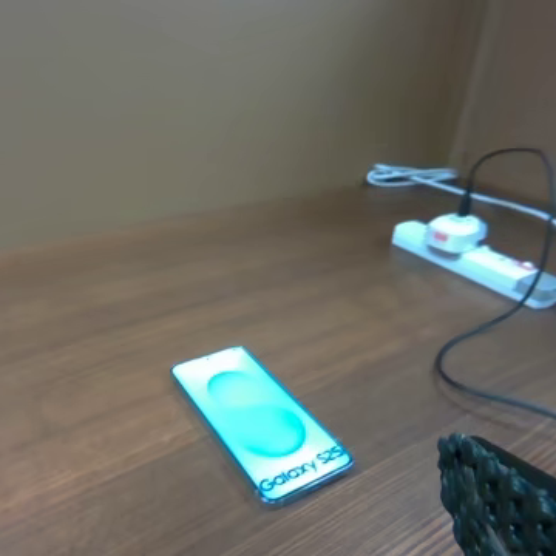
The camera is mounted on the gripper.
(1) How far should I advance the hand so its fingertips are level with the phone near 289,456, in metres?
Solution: 0.173 metres
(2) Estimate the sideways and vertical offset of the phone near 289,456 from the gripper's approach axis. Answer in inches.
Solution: 1.8 inches to the right and 6.9 inches down
